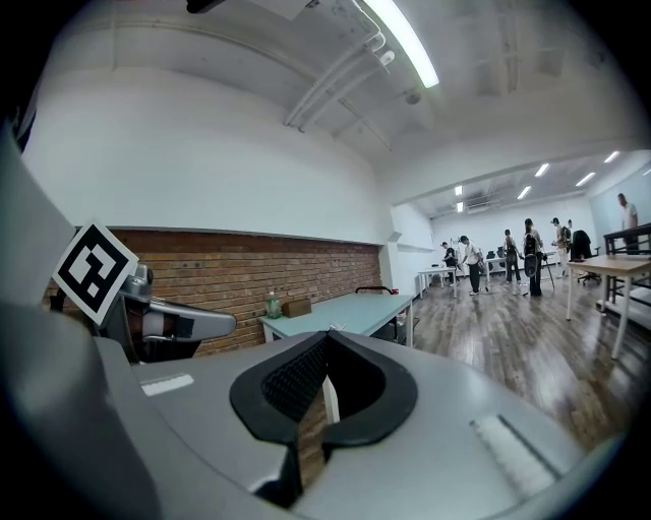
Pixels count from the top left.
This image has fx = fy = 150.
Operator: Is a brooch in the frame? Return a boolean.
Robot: false
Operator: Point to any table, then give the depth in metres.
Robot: x=342, y=313, 1.09 m
